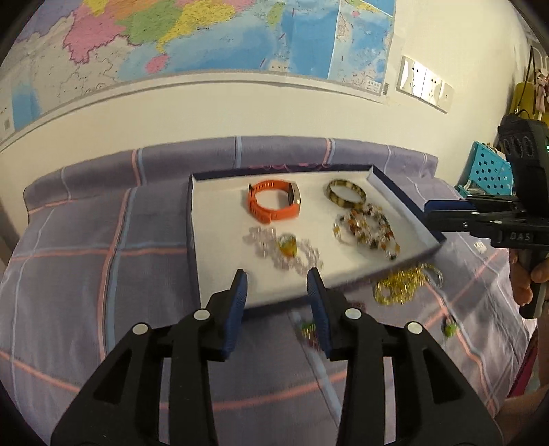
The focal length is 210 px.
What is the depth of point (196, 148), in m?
0.301
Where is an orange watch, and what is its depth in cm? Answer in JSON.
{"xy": [266, 215], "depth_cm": 23.0}
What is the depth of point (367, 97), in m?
0.339
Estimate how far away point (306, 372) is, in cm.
12.7
